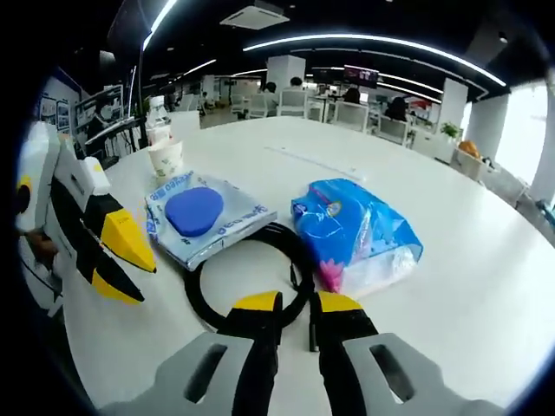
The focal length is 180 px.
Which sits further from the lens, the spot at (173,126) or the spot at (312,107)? spot at (312,107)
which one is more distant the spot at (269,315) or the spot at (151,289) spot at (151,289)
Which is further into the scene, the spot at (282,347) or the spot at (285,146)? spot at (285,146)
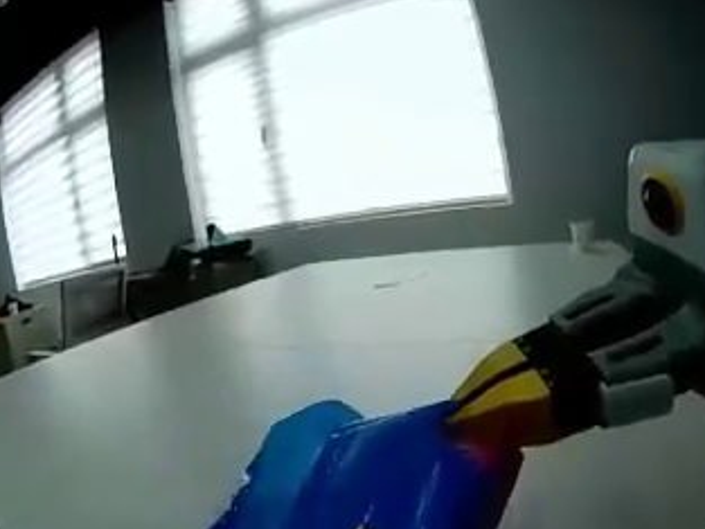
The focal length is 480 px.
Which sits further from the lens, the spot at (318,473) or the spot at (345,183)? spot at (345,183)
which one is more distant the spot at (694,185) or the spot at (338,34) spot at (338,34)
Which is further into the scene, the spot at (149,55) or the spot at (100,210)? spot at (100,210)
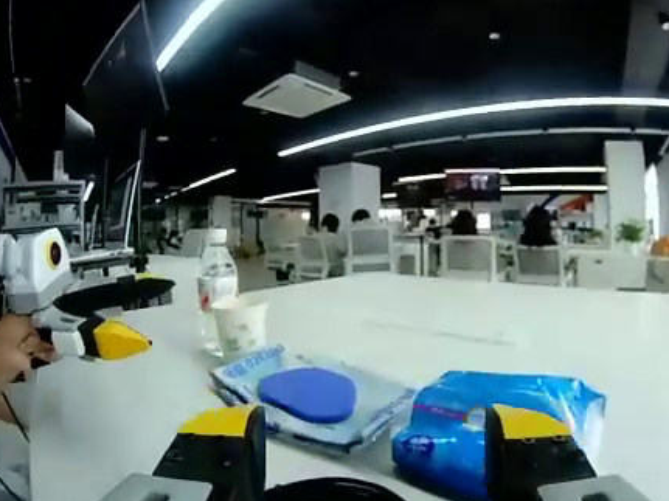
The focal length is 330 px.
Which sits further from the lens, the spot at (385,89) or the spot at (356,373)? spot at (385,89)
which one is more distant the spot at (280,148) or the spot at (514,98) spot at (280,148)
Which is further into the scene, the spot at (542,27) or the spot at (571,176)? spot at (571,176)
